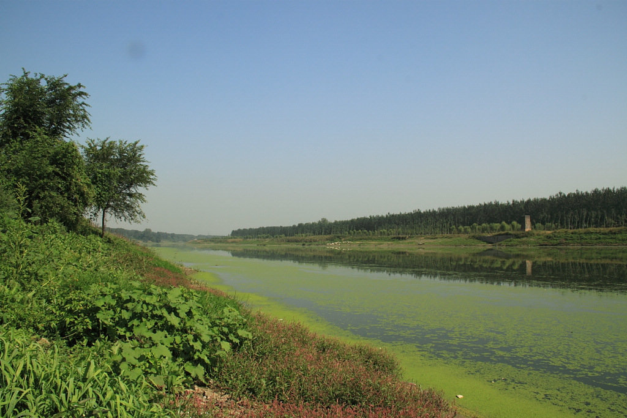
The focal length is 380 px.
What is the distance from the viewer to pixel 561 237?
67.2m

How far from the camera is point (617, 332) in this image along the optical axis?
36.0ft

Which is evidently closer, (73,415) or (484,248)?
(73,415)

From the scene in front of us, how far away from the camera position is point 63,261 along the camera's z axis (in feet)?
28.5

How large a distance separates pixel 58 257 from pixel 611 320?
16.3 meters

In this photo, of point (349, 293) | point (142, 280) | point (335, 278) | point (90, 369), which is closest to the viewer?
point (90, 369)

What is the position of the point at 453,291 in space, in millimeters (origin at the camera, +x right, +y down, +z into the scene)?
(7012, 4143, 18938)

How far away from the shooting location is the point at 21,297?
549 centimetres

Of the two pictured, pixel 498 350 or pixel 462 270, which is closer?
pixel 498 350

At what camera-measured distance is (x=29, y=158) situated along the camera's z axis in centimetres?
1697

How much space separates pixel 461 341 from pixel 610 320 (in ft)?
20.2

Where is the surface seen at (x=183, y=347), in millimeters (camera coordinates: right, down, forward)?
(-1827, 1953, 5332)

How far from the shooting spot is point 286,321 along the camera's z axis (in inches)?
409

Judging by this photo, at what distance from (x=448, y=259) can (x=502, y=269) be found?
47.4 feet

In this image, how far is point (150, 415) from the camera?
133 inches

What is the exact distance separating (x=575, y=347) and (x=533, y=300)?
712 centimetres

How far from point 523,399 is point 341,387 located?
3487mm

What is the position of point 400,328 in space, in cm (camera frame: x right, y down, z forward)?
(266, 363, 1150)

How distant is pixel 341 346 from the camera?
752 centimetres

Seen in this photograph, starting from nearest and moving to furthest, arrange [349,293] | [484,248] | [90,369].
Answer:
[90,369] < [349,293] < [484,248]

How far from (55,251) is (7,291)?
4.04 metres

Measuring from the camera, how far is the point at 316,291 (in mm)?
19672

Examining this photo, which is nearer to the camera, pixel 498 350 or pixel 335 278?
pixel 498 350
